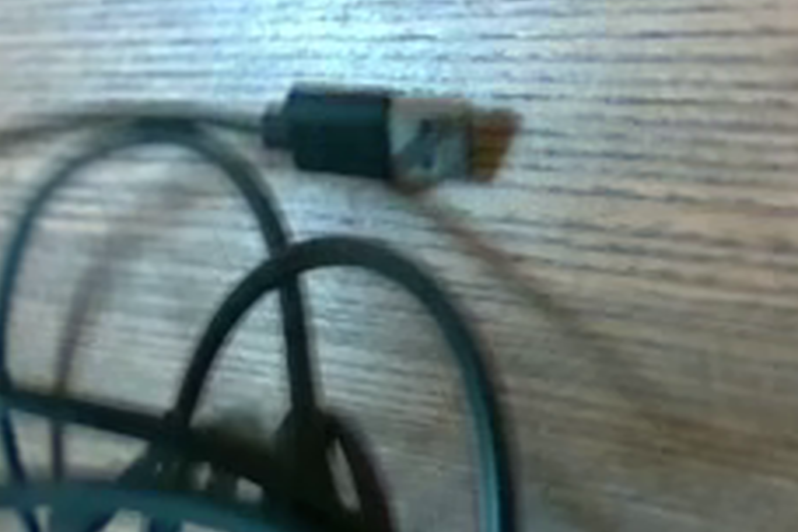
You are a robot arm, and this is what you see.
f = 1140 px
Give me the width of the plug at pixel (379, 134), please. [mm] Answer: 14 millimetres
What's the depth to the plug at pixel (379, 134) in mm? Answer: 186 millimetres
